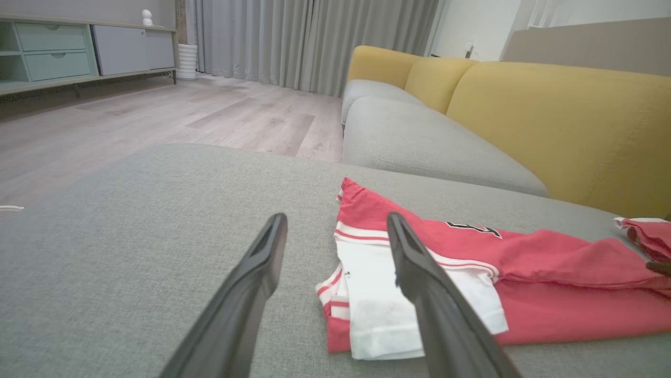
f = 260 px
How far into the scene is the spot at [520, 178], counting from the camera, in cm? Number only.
70.1

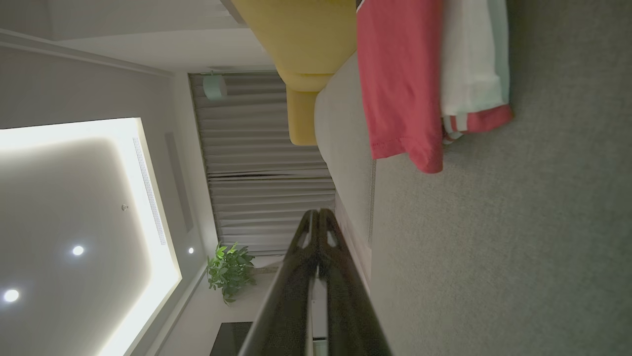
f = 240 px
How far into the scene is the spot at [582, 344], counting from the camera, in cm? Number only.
9.9

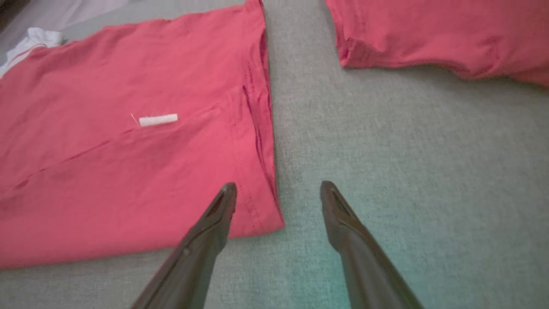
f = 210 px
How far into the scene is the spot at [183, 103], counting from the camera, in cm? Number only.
16.9

